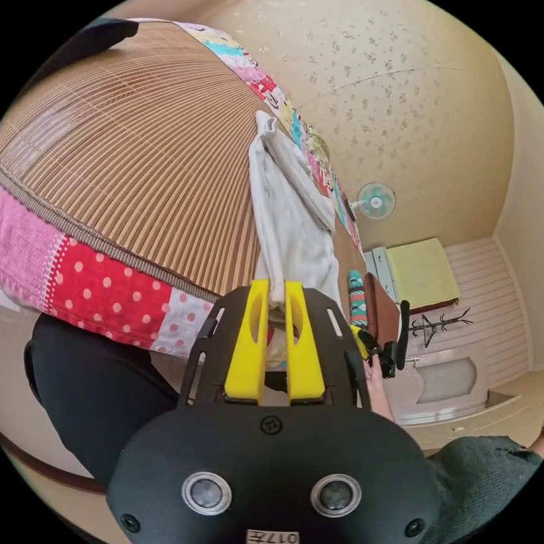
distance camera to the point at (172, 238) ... 18.1 centimetres.
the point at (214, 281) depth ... 21.3 centimetres.
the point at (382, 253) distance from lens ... 240.8 centimetres.
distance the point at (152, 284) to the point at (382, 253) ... 288.6 centimetres.
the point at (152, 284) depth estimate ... 15.2 centimetres.
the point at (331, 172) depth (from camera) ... 150.6 centimetres.
